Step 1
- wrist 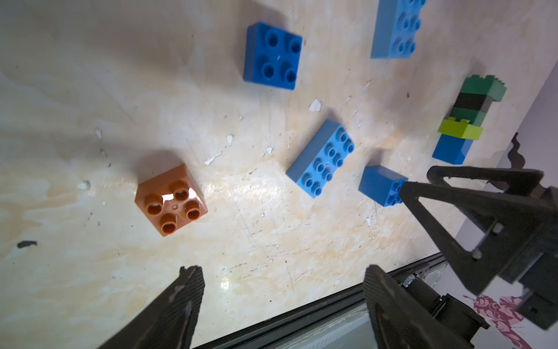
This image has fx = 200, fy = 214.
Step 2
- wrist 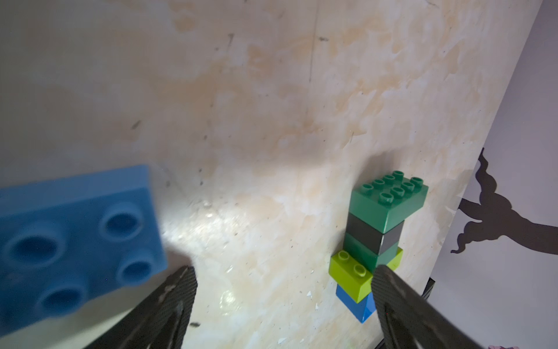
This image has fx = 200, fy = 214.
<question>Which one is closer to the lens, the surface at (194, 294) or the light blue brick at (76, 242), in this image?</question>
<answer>the light blue brick at (76, 242)</answer>
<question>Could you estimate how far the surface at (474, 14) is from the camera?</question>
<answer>190mm</answer>
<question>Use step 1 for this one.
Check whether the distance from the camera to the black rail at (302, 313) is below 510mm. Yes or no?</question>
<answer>yes</answer>
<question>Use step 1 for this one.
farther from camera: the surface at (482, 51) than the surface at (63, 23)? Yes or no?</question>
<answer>yes</answer>
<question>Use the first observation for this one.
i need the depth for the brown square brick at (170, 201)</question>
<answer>123mm</answer>
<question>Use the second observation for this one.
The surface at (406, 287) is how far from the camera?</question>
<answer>77mm</answer>
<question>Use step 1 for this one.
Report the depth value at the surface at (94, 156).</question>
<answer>111mm</answer>
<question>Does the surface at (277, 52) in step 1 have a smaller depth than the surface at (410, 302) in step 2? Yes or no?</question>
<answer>no</answer>
